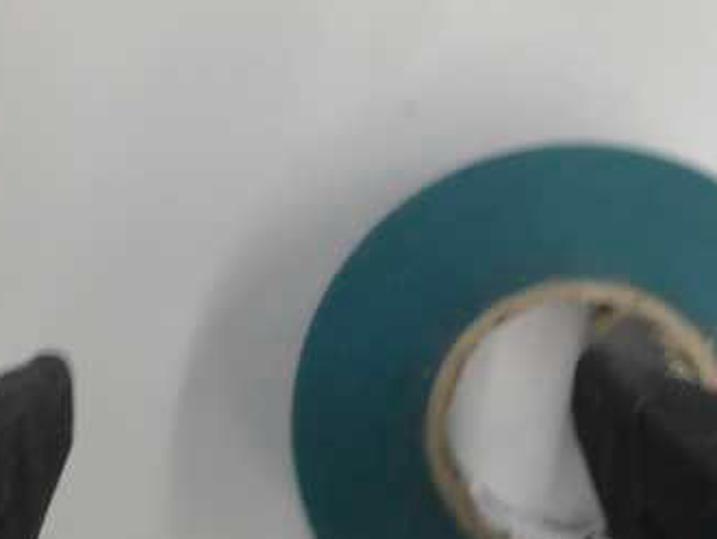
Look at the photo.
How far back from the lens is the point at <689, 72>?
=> It's roughly 194 millimeters from the lens.
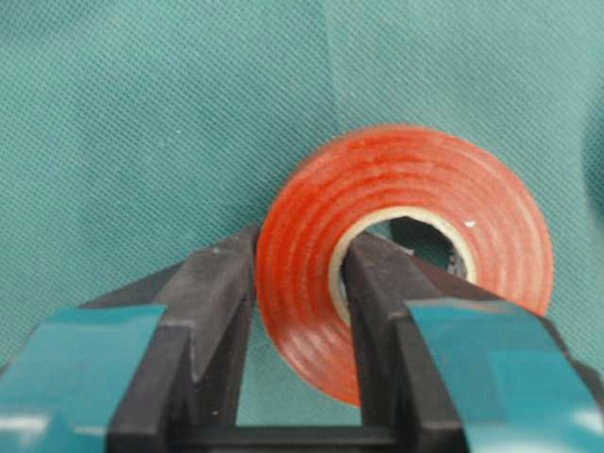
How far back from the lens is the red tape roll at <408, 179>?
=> It's roughly 131 millimeters from the lens.
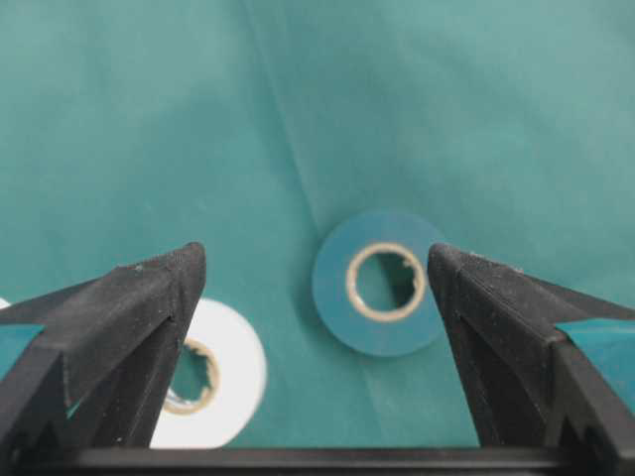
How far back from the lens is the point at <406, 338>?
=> It's roughly 310 millimeters from the lens.
